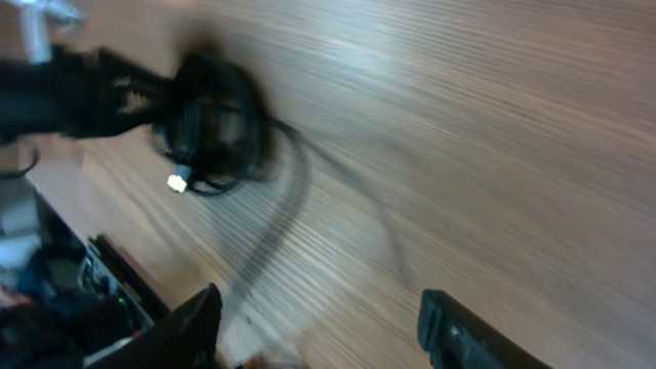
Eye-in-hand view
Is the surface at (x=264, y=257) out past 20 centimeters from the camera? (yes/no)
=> Yes
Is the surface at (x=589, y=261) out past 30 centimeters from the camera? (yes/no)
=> No
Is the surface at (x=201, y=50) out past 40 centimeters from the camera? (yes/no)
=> No
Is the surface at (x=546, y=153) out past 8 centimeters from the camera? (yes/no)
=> Yes
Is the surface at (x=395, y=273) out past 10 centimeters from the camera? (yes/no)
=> Yes
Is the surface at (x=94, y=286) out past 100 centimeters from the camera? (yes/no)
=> No
